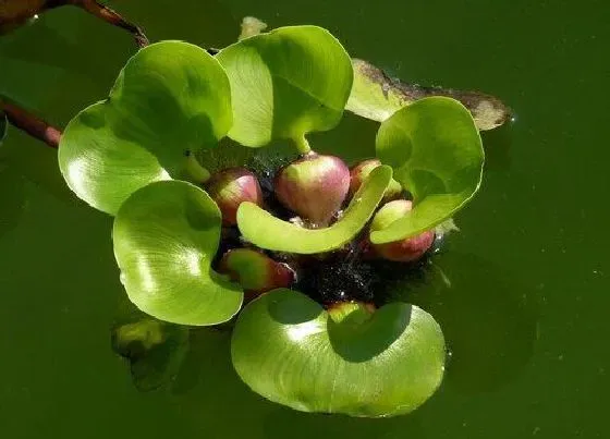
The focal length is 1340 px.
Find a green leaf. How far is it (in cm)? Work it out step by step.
Location: (338, 355)
Edges: (231, 342), (442, 366)
Span in the image = √((442 - 231)² + (366 - 342)²) = 212 px
Actual span ≈ 5.9 cm
Depth = focal length · actual span / span in the image = 1340 · 5.9 / 212 = 37.3 cm
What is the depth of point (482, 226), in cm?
42.5
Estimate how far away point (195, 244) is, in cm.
37.7
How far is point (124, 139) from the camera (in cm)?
38.3
